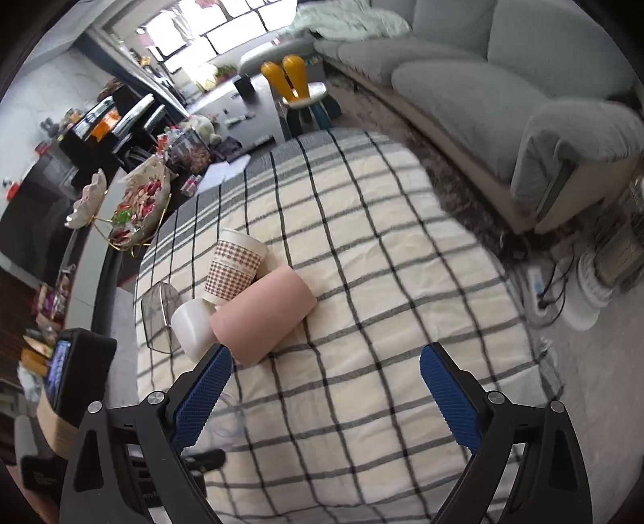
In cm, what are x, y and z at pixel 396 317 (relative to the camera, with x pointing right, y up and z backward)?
(7.7, -4.4, -26.0)

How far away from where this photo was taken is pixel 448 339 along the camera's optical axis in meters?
0.233

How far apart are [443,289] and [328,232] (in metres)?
0.167

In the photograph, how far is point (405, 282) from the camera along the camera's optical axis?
0.273 metres

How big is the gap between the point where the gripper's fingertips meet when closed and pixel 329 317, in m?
0.155

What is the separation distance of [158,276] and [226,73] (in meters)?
4.562

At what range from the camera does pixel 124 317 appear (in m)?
1.168

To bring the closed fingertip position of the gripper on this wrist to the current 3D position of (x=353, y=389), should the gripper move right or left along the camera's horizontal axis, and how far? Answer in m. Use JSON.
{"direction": "right", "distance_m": 0.028}

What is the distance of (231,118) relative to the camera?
87.1cm

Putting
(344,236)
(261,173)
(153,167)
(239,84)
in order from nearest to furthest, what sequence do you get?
(344,236) < (261,173) < (153,167) < (239,84)

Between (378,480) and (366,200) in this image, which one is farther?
(366,200)

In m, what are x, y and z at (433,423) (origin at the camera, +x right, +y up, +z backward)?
(0.109, -0.146, -0.202)

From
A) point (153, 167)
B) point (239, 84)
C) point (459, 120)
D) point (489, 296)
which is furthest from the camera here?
point (239, 84)

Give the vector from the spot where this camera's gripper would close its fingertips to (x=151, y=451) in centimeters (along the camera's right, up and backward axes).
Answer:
(-4.9, -1.1, 8.7)

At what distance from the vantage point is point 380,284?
28.1cm

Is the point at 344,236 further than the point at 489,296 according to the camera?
Yes

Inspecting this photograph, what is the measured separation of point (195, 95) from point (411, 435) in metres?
4.989

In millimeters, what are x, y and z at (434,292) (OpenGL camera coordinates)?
(122, -17, -257)

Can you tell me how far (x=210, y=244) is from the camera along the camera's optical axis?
39.6 centimetres

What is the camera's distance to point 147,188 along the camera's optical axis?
605 mm

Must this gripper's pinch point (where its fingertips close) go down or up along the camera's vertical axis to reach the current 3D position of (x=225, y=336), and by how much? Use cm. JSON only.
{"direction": "down", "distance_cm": 2.2}

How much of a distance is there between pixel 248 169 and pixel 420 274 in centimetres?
38.5

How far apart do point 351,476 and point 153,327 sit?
31.8 centimetres

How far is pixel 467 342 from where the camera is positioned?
0.224 metres

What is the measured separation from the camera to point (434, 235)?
28.5 centimetres

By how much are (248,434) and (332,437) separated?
10.6 cm

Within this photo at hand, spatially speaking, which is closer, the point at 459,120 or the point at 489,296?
the point at 489,296
